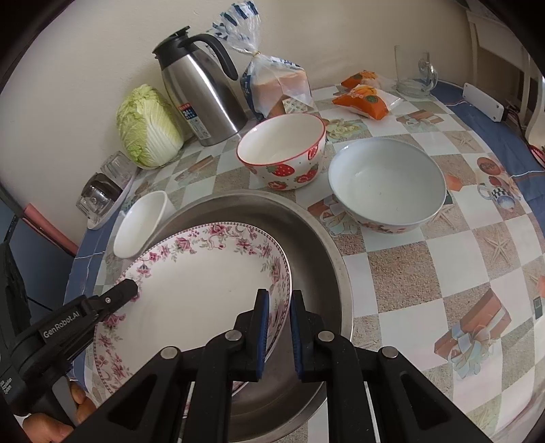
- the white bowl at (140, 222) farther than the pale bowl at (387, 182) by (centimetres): 10
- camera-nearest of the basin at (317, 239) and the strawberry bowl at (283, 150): basin
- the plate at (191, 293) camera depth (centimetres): 19
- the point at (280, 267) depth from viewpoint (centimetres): 15
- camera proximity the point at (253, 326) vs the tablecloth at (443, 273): point at (253, 326)
